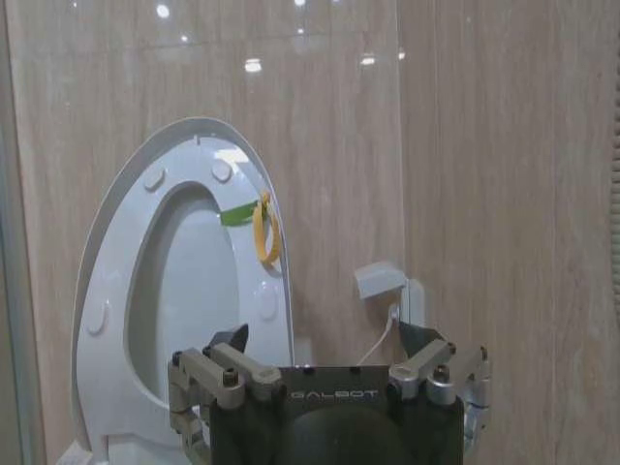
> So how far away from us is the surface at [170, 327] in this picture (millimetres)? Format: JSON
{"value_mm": 595}
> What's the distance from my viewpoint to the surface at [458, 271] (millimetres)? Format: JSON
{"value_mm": 575}
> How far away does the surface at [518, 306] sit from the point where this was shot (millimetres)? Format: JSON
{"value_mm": 406}
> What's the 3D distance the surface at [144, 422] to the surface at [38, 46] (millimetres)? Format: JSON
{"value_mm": 865}
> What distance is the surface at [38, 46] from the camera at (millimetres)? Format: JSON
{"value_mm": 854}
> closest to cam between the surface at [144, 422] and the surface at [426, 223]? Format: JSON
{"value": "surface at [144, 422]"}
